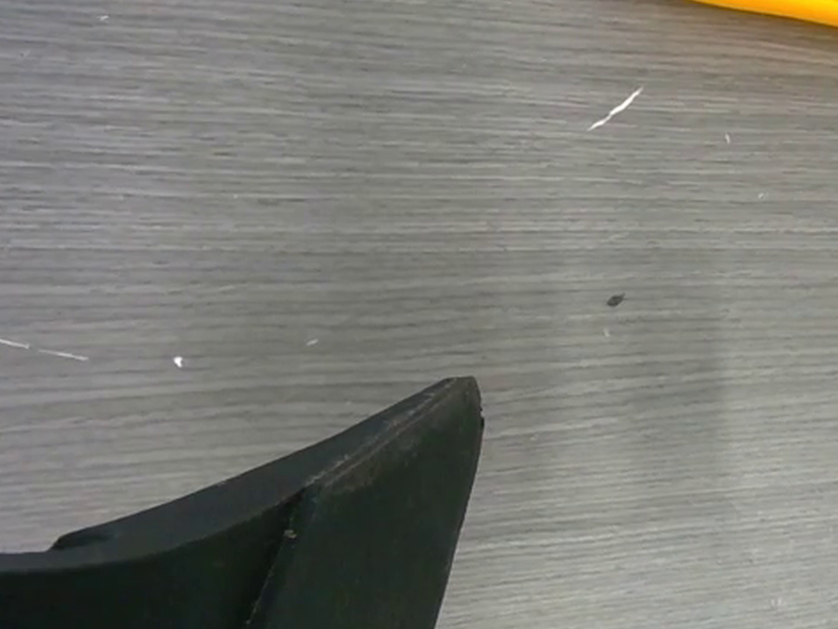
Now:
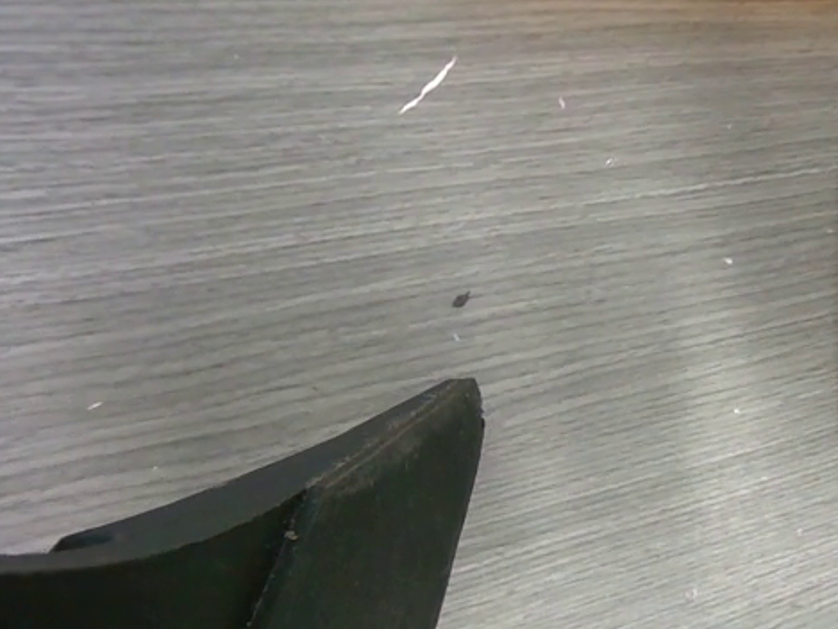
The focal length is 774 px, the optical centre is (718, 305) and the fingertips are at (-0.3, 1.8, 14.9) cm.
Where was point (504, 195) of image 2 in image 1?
[665, 213]
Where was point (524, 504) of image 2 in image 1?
[641, 491]
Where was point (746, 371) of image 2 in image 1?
out of view
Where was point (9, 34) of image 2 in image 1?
[299, 30]
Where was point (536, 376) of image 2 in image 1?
[669, 378]
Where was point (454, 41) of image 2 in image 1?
[643, 73]
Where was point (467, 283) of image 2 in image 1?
[623, 285]
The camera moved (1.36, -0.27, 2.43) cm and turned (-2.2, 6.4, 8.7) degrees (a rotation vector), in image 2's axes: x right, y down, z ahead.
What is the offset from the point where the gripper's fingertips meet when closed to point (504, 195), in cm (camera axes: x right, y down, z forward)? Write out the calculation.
Same point in image 1: (665, 213)
Lens distortion: small
With the camera's turn undone = (665, 213) rotated by (2.2, -6.4, -8.7) degrees = (561, 197)
Shift in x = 561 - 504 = 57 px
Pixels from centre = 561 - 718 = -157 px
Depth = (focal length * move right - pixels from centre * move ahead) / shift = (774 * 1.36 - (-157) * 2.43) / 57 = (1052.64 - (-381.51)) / 57 = 1434.15 / 57 = 25.2 cm
Right of the camera = (x - centre x) * depth / focal length = (504 - 718) * 25.2 / 774 = -7.0 cm
Down from the camera = (y - centre y) * depth / focal length = (195 - 305) * 25.2 / 774 = -3.6 cm
Offset = (right, down, depth) - fingertips = (-7.0, -3.6, 25.2) - (-0.3, 1.8, 14.9) = (-6.7, -5.4, 10.3) cm
Would closing now pinch that exact spot? no
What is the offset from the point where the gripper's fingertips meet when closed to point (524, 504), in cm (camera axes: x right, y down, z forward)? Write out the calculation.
Same point in image 1: (641, 491)
Lens distortion: small
With the camera's turn undone = (641, 491) rotated by (2.2, -6.4, -8.7) degrees = (581, 479)
Shift in x = 581 - 524 = 57 px
Pixels from centre = 581 - 718 = -137 px
Depth = (focal length * move right - pixels from centre * move ahead) / shift = (774 * 1.36 - (-137) * 2.43) / 57 = (1052.64 - (-332.91)) / 57 = 1385.55 / 57 = 24.3 cm
Right of the camera = (x - centre x) * depth / focal length = (524 - 718) * 24.3 / 774 = -6.1 cm
Down from the camera = (y - centre y) * depth / focal length = (504 - 305) * 24.3 / 774 = 6.2 cm
Offset = (right, down, depth) - fingertips = (-6.1, 6.2, 24.3) - (-0.3, 1.8, 14.9) = (-5.8, 4.4, 9.4) cm
Would closing now pinch that exact spot? no
